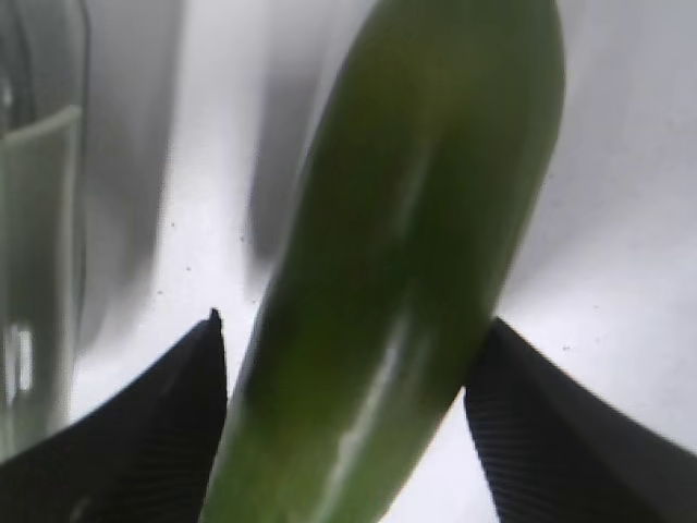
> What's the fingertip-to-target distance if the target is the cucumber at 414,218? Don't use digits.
Forty-one millimetres
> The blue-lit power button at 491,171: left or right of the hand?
Can't see any blue-lit power button
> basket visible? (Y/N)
N
